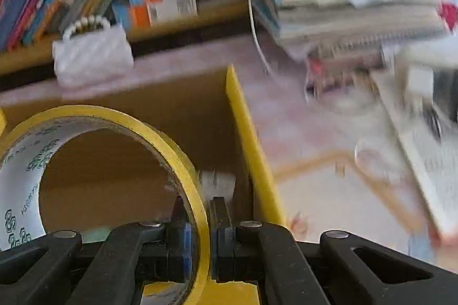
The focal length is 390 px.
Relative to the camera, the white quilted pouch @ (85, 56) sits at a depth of 596 mm.
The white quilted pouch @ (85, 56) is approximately 121 mm in width.
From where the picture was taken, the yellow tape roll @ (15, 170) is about 125 mm away.
